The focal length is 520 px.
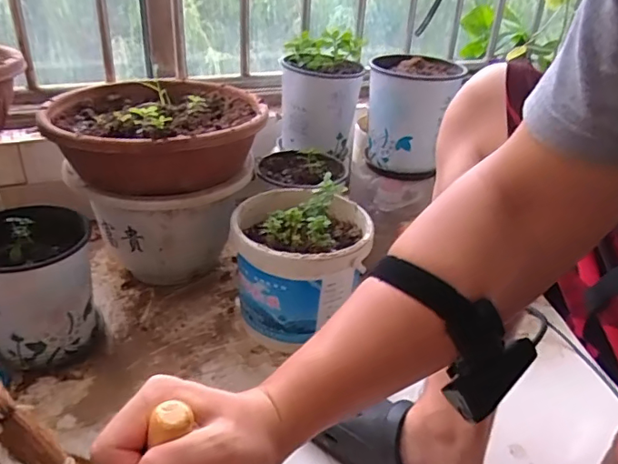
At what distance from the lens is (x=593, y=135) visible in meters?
0.293

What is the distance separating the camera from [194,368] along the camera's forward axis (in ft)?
2.422

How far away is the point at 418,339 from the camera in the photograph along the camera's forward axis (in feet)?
1.131

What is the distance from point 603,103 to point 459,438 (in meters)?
0.380

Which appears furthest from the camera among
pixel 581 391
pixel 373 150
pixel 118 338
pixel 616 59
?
pixel 373 150

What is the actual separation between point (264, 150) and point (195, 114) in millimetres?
299

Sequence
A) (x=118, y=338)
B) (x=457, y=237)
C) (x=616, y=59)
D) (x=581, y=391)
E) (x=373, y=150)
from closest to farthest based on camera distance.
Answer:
(x=616, y=59), (x=457, y=237), (x=581, y=391), (x=118, y=338), (x=373, y=150)

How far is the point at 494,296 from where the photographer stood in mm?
352

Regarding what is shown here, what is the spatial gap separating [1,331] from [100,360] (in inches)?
5.21

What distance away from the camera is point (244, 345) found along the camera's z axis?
2.568 ft

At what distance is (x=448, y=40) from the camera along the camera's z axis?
1313 millimetres

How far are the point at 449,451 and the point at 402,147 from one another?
506 mm

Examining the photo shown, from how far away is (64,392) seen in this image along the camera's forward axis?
689 millimetres

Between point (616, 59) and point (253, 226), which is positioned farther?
point (253, 226)

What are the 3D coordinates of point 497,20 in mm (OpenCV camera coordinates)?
(451, -505, 1253)

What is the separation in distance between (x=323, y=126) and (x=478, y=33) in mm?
604

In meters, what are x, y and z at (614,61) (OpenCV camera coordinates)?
(0.160, -0.089, 0.275)

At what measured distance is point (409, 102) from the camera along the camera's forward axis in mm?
842

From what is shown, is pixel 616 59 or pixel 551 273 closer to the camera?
pixel 616 59

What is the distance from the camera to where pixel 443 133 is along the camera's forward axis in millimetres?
592

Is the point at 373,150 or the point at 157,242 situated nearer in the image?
the point at 157,242

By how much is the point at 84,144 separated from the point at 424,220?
0.488m

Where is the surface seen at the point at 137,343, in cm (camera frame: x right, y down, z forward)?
(-25.6, 16.6, 78.2)
